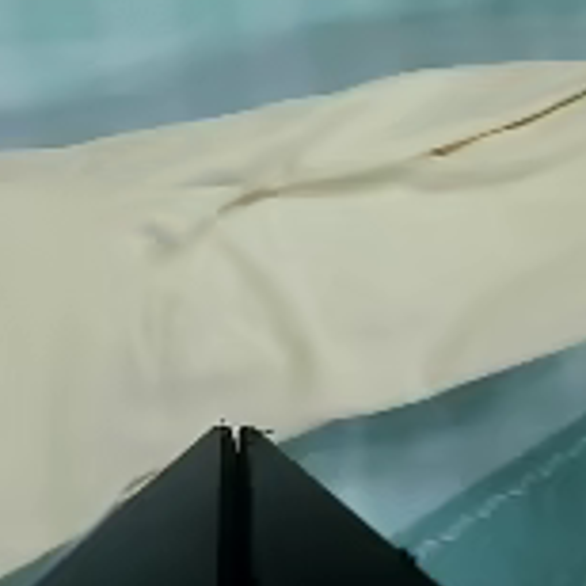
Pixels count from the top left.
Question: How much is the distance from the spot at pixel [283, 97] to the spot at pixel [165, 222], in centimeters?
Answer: 9.3

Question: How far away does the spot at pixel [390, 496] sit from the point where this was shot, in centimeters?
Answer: 47.4

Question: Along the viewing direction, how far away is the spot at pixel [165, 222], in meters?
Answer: 0.386

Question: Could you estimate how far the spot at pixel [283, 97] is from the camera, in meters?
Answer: 0.433

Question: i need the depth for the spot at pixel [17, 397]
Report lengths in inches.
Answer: 13.3

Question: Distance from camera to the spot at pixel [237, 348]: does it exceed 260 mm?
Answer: Yes

